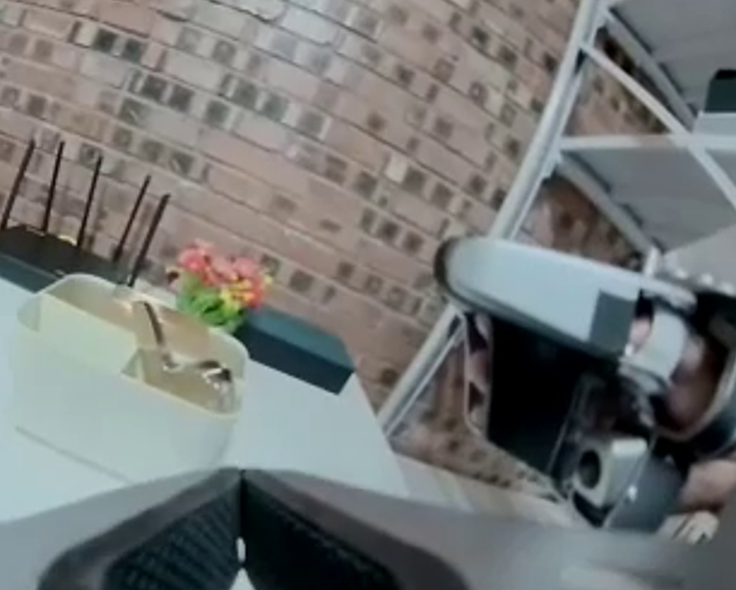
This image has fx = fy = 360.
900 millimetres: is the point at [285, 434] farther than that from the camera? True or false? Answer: false
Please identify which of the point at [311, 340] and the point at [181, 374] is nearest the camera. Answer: the point at [181, 374]
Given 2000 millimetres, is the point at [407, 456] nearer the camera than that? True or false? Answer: true
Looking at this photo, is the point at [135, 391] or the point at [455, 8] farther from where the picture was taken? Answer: the point at [455, 8]
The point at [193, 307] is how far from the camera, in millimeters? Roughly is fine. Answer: 477 millimetres
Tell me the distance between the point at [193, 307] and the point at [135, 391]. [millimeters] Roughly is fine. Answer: 269 millimetres
